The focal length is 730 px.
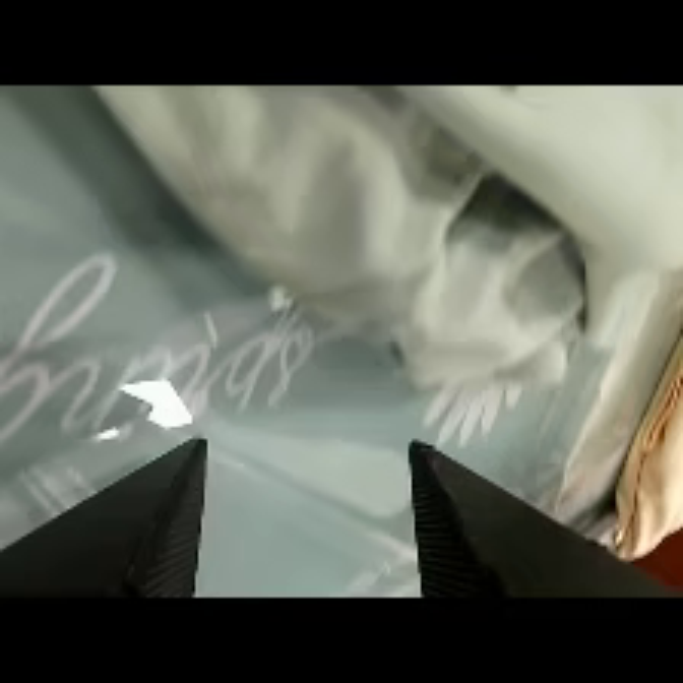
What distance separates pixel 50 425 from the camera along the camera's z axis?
5.95 inches

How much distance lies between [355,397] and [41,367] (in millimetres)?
115

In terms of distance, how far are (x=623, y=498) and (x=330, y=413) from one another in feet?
1.49

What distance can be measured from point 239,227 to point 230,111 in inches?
1.04

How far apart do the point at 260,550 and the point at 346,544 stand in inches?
2.06

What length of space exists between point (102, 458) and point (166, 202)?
60 mm

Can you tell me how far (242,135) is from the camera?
0.519 ft

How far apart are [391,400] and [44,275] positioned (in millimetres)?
145

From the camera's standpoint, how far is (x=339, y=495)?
25.5cm

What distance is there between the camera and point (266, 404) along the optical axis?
20.3 cm

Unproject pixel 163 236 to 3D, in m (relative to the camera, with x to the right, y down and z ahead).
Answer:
(-0.033, -0.025, 0.154)

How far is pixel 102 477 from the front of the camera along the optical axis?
168 mm

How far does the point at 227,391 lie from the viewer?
7.41 inches

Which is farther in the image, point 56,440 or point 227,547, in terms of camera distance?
point 227,547

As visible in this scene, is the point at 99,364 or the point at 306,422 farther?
the point at 306,422

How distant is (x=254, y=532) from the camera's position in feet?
0.73

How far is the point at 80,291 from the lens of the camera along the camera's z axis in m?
0.14

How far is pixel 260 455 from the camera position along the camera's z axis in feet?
0.69

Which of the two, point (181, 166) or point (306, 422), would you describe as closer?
point (181, 166)

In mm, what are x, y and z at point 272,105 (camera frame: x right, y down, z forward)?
(-10, -54, 160)

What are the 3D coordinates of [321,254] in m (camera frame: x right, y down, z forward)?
(0.001, -0.026, 0.192)
